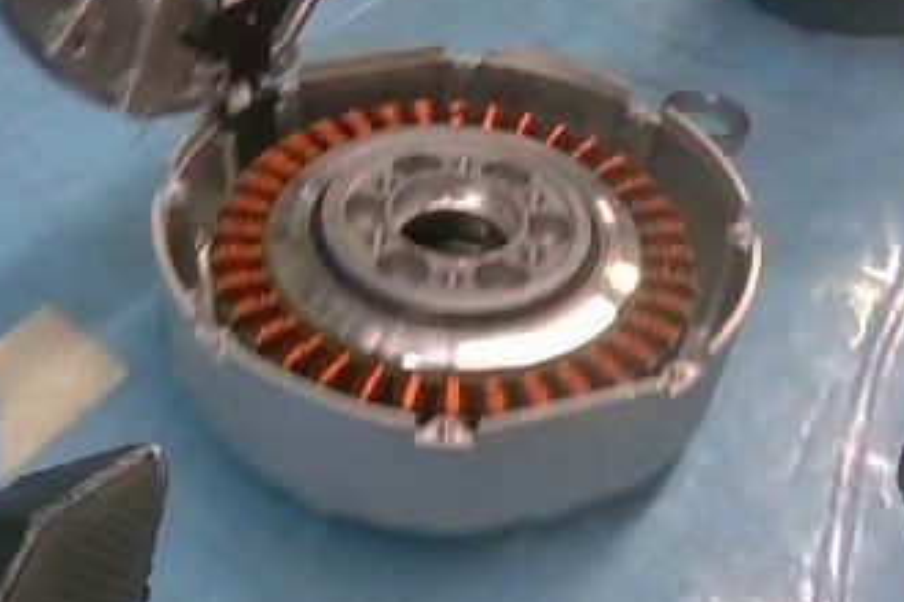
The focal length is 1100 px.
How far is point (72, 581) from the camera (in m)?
0.082
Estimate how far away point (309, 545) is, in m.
0.168
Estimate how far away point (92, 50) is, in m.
0.157
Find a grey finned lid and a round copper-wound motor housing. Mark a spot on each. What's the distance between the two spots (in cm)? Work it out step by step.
Grey finned lid: at (105, 31), depth ≈ 15.9 cm
Round copper-wound motor housing: at (460, 301), depth ≈ 16.3 cm
Gap in the image plane ≈ 6.5 cm
Depth gap = 16.3 − 15.9 = 0.4 cm
Straight-line distance = √(gap in the image plane² + depth gap²) = √(6.5² + 0.4²) = 6.5 cm
